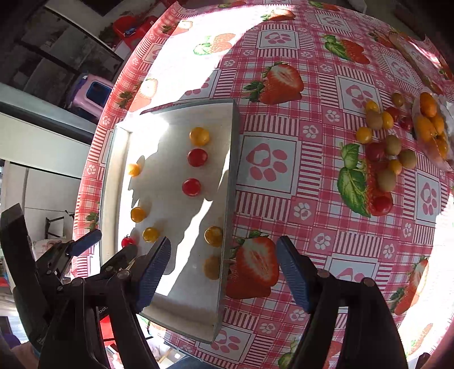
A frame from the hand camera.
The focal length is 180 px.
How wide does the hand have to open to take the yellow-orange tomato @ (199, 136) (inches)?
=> 1.0 in
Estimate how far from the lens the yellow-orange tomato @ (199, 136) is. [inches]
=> 8.0 in
